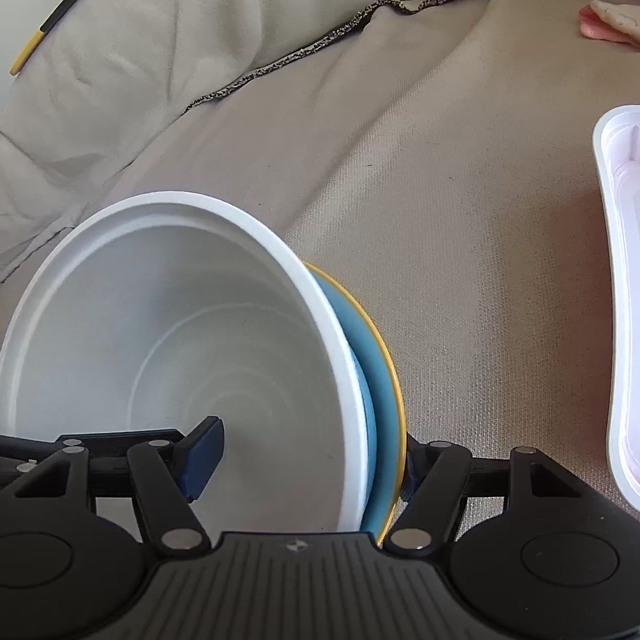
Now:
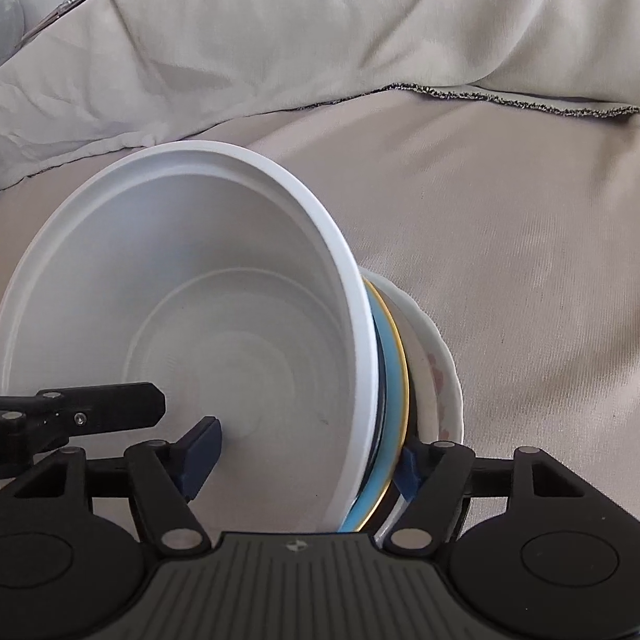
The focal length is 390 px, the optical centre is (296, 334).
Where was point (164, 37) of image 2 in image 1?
[45, 143]
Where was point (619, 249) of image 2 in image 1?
[324, 130]
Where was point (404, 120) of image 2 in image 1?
[197, 129]
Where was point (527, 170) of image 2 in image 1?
[264, 117]
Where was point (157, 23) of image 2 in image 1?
[35, 136]
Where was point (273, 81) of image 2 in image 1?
[125, 142]
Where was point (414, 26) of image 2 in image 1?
[186, 55]
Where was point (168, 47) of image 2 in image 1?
[51, 150]
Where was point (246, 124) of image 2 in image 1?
[114, 183]
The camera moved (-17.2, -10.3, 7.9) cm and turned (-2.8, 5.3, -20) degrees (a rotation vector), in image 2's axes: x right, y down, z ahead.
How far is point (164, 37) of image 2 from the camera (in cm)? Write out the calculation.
In image 1: (45, 143)
Lens distortion: too large to triangulate
Depth ≈ 40.3 cm
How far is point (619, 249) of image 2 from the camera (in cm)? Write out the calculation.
In image 1: (324, 130)
Lens distortion: too large to triangulate
Depth ≈ 19.7 cm
